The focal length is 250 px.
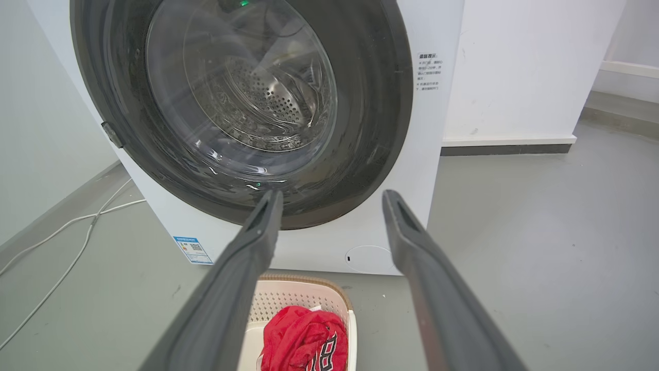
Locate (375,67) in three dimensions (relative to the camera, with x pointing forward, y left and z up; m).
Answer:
(0.299, -0.058, 0.137)

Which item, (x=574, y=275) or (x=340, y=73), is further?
(x=574, y=275)

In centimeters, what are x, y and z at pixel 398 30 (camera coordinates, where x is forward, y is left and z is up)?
(26.4, -7.7, 16.1)

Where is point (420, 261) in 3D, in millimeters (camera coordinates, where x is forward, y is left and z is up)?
(77, -29, -24)

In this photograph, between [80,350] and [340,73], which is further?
[80,350]

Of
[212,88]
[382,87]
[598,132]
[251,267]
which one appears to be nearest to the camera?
[251,267]

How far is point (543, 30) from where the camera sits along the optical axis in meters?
0.72

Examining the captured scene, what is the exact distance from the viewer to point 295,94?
425 millimetres

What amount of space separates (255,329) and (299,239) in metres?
0.23

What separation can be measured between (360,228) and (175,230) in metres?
0.46

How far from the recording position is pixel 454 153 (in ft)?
3.40

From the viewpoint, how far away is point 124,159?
49.6 centimetres

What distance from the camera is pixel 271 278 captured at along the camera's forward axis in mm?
511

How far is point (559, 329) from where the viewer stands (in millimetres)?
507

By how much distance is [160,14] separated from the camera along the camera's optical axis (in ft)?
1.10

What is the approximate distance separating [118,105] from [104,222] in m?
0.84

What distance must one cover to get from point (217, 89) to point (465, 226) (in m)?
0.74

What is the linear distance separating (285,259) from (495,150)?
0.91 meters

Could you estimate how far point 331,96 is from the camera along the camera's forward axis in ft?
1.21

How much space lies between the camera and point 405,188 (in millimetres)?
448

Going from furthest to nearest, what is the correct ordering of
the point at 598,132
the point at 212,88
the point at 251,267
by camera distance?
the point at 598,132, the point at 212,88, the point at 251,267

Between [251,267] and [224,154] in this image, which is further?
[224,154]

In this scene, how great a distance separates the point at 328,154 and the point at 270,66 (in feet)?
0.55
